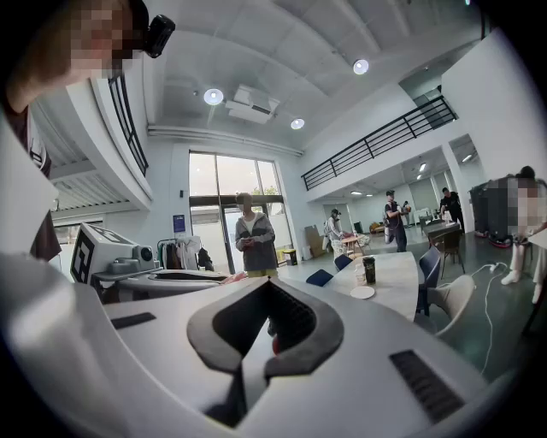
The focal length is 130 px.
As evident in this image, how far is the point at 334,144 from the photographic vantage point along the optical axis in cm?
444.7

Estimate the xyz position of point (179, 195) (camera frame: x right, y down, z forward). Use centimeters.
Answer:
(-256.8, -56.5, 310.9)

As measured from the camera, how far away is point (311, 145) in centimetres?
534.1

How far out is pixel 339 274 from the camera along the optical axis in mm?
1084

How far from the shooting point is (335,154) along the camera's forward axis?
4.467 meters

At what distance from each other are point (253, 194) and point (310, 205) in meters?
2.735

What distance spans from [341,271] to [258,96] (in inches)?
188.34

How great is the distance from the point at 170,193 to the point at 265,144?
3802 millimetres

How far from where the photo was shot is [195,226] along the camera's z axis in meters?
3.442

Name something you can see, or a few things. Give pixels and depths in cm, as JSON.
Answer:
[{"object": "small plate", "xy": [361, 293], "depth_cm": 64.5}]

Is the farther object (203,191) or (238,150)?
(238,150)

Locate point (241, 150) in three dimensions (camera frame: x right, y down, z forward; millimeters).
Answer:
(-1171, -2469, 4562)

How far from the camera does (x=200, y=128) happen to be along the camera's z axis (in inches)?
143.86

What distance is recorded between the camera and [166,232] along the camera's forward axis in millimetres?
2743

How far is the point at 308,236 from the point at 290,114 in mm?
5055

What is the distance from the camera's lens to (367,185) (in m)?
5.046

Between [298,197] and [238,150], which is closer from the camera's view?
[238,150]

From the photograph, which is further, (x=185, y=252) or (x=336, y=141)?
(x=336, y=141)
